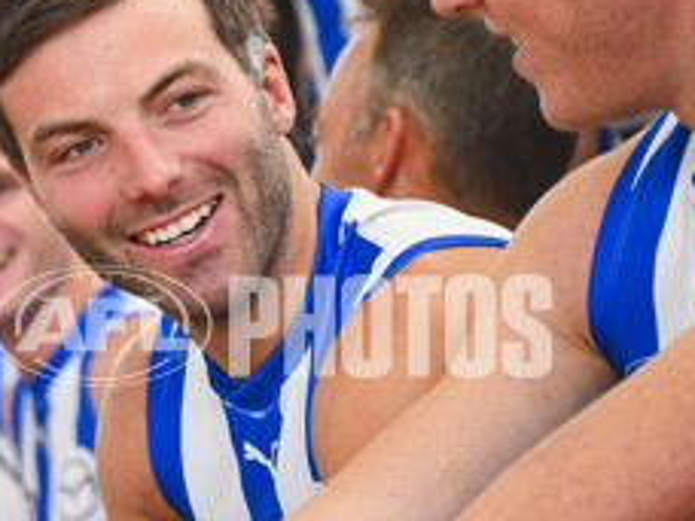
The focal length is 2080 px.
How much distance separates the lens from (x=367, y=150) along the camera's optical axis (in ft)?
11.2

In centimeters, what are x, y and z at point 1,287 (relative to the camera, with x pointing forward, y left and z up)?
(524, 88, -7)

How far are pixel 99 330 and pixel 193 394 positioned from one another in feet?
5.68

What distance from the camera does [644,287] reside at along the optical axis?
2.10m

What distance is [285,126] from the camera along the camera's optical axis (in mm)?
2924

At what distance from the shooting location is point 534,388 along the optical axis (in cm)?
213

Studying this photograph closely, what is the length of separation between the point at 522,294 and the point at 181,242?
2.15 feet

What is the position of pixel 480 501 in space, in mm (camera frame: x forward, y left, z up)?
(1715, -109, -199)

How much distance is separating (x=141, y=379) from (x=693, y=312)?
3.43ft

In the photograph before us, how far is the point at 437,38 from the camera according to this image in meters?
3.35

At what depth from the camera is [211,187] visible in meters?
2.74

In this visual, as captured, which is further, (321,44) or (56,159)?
(321,44)

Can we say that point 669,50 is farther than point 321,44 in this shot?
No

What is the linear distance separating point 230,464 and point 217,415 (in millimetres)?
70

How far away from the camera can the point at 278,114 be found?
293 cm

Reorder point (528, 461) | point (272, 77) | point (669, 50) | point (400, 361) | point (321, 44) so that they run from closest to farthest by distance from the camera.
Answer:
point (528, 461) < point (669, 50) < point (400, 361) < point (272, 77) < point (321, 44)

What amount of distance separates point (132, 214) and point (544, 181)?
0.90m

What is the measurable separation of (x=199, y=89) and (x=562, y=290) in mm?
781

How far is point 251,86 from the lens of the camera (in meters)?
2.85

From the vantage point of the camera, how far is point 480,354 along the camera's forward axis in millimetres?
2189

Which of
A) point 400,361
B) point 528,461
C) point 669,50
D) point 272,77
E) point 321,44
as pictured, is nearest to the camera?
point 528,461

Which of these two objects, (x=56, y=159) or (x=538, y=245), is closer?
(x=538, y=245)

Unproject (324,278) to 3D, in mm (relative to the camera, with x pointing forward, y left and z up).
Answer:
(2722, 30, -24)
